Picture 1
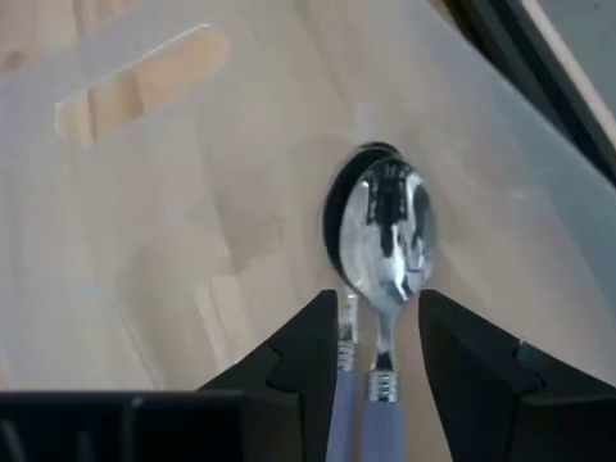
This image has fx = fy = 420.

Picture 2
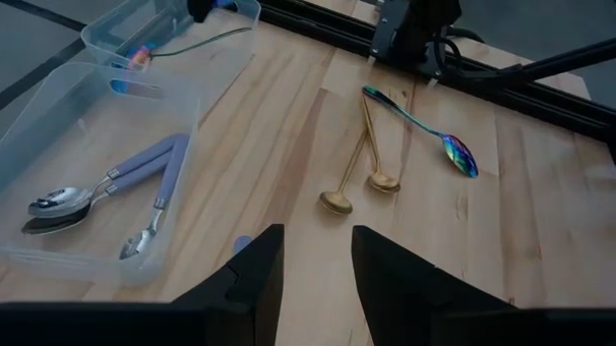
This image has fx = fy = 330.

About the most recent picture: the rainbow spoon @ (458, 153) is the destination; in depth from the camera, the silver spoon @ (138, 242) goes farther
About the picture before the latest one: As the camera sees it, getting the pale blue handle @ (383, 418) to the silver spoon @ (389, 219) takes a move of 0 cm to the right, 7 cm up and 1 cm forward.
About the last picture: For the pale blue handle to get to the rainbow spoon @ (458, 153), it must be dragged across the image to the right.
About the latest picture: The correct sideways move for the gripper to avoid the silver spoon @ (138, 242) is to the right.
